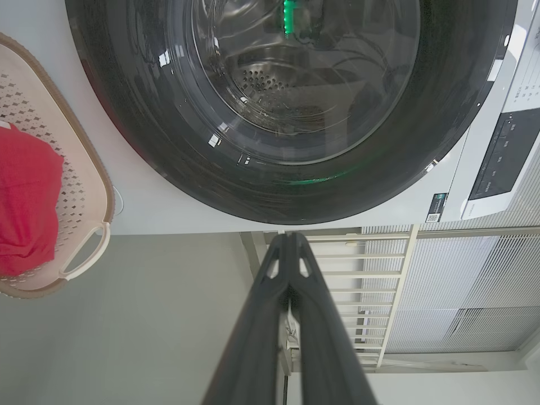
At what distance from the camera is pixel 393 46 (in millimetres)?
302

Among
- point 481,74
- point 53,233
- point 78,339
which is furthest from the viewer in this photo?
point 78,339

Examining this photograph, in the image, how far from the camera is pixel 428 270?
1620 mm

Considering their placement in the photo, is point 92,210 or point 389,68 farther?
point 92,210

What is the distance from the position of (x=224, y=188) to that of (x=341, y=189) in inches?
6.73

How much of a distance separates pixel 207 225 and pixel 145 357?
0.489m

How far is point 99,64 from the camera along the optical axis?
31.4 centimetres

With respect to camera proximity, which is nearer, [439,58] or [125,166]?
[439,58]

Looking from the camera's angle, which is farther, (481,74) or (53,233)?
(53,233)

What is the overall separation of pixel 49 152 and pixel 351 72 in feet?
1.399

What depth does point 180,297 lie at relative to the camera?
0.957 meters

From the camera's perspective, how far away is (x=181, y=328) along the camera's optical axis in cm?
94.7

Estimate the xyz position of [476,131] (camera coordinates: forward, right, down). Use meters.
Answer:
(0.352, 0.286, -0.098)

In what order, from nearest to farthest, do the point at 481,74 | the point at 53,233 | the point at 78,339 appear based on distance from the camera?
the point at 481,74 → the point at 53,233 → the point at 78,339

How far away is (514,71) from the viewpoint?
0.987ft

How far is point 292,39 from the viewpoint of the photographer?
344 mm

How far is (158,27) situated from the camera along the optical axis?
12.20 inches

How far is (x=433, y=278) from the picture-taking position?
65.79 inches

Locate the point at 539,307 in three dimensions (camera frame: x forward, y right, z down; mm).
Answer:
(1789, 1949, 769)

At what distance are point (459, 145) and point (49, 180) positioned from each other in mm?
573

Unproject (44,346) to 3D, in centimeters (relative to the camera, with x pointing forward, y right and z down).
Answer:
(48.0, -38.8, 24.8)

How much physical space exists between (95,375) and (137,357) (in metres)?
0.144

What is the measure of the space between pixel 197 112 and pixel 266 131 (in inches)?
4.02
